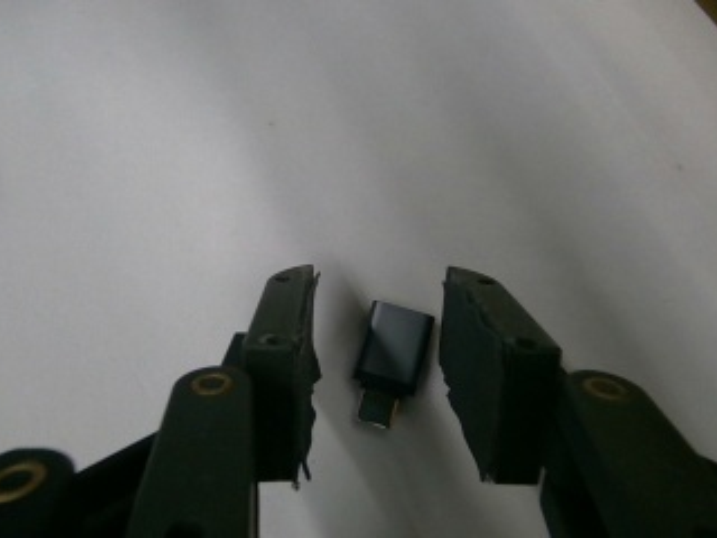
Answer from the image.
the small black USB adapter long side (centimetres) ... 3
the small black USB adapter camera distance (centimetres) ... 11
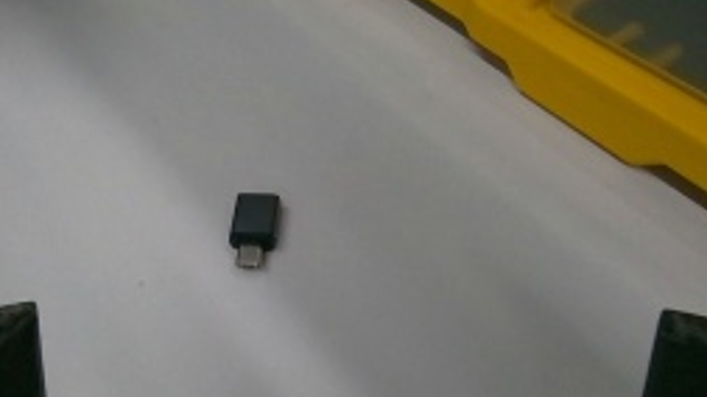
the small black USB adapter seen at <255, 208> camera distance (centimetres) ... 20
